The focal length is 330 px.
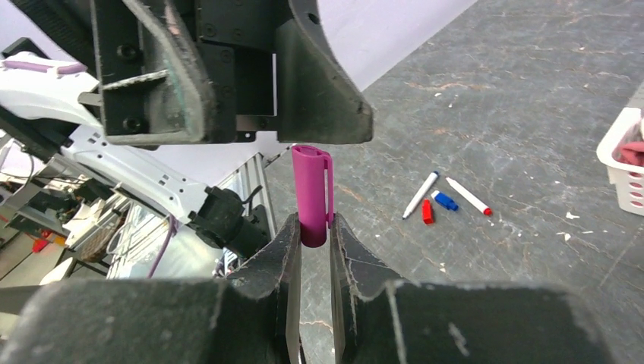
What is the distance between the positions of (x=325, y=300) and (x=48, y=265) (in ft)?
15.182

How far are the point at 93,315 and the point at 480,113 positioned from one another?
21.64 inches

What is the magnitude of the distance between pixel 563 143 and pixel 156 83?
1.458ft

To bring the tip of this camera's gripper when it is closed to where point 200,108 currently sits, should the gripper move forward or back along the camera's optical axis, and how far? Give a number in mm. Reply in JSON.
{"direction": "back", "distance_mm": 58}

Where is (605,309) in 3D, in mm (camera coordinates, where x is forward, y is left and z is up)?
(280, -246, -109)

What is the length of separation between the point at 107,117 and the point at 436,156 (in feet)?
1.471

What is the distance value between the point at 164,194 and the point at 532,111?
1.761ft

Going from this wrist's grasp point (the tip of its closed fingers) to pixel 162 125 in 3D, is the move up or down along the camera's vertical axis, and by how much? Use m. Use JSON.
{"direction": "up", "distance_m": 0.039}

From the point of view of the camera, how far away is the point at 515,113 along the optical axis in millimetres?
460

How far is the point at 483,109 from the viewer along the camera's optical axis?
19.61 inches

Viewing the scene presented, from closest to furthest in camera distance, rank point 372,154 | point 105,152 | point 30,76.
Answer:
point 30,76, point 105,152, point 372,154

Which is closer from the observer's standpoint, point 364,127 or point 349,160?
point 364,127

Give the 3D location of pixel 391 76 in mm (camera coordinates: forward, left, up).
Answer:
(710, -154, 232)

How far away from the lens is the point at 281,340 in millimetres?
69

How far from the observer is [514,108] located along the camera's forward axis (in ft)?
1.531

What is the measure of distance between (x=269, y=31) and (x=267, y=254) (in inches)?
5.22

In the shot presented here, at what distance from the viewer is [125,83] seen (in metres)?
0.135

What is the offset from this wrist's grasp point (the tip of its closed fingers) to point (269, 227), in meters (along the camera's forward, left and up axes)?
(0.481, 0.096, -0.069)

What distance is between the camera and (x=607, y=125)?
0.375 m

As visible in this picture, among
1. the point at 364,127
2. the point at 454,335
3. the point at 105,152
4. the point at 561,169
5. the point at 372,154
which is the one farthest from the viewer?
the point at 372,154

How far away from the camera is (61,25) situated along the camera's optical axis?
20.3 cm

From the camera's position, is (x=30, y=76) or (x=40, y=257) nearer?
(x=30, y=76)

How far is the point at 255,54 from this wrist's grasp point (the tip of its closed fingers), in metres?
0.100

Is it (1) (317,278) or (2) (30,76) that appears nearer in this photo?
(2) (30,76)

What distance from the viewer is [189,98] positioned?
95 mm

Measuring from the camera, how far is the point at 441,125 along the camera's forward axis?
0.531 metres

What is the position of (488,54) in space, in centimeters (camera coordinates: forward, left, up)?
(56.9, -29.4, 22.4)
